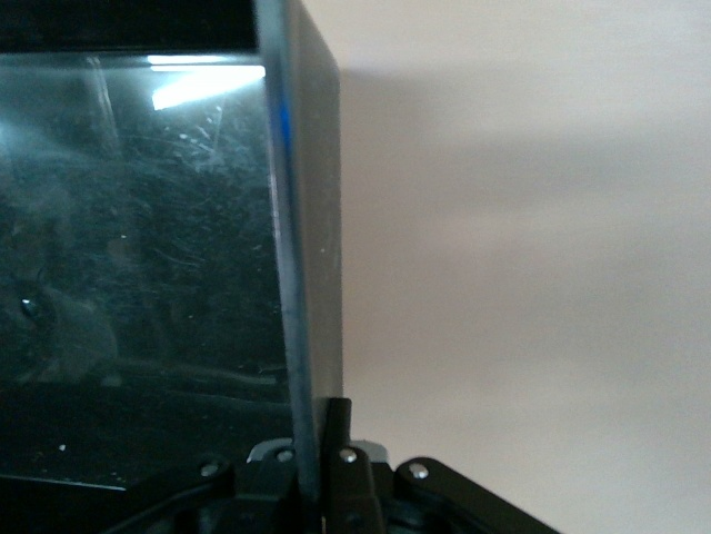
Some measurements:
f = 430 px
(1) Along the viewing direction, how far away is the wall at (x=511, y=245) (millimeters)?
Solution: Around 222 mm.
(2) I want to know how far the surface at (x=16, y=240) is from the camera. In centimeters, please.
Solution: Looks like 21.5 cm.
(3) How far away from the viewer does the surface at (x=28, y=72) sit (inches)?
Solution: Around 7.3 in.
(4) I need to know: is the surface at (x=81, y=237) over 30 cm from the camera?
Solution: no
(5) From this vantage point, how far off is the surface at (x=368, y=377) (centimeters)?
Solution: Its depth is about 24.9 cm.
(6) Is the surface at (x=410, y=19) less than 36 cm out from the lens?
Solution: yes
